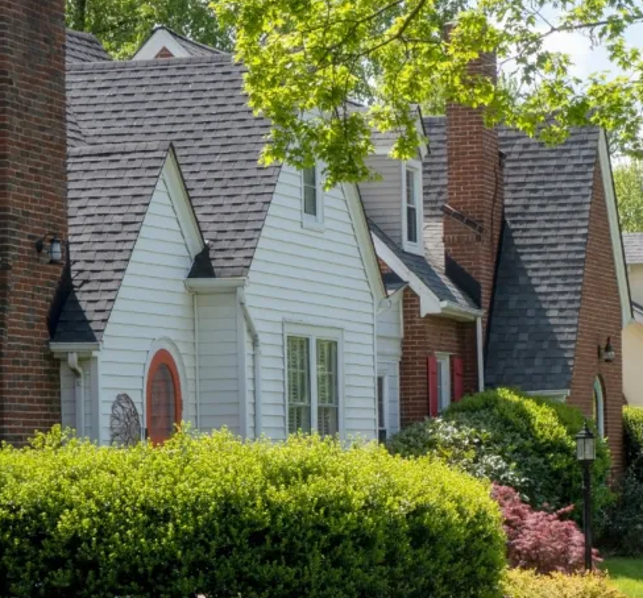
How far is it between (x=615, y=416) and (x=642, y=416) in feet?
4.01

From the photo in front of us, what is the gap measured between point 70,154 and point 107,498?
6372 millimetres

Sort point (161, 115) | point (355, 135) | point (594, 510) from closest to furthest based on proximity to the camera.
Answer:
point (355, 135) < point (161, 115) < point (594, 510)

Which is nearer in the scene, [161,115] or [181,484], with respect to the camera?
[181,484]

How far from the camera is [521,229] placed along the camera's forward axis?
1267 inches

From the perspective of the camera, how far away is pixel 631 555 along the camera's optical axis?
30.6 metres

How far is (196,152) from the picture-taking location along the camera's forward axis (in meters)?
22.6

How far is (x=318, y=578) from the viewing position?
15911 millimetres

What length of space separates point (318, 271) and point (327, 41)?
1073 cm

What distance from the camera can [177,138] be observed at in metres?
22.6

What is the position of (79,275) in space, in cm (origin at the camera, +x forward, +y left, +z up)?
(1953, 255, 24)

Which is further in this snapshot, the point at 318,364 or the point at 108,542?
the point at 318,364

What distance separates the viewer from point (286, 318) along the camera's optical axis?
2270 cm

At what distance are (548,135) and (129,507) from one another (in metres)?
4.88

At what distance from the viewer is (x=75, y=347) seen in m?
18.6

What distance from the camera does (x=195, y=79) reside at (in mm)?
23240

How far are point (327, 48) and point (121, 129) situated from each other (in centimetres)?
913

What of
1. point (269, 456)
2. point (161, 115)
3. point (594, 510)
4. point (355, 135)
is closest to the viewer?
point (355, 135)

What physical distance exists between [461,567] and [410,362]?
436 inches

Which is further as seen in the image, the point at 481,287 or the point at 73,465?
the point at 481,287

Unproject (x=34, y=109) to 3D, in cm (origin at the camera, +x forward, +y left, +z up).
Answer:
(1881, 291, 192)

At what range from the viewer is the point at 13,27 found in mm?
18648

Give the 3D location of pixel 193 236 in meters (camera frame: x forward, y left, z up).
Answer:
(21.45, 1.49, 0.72)
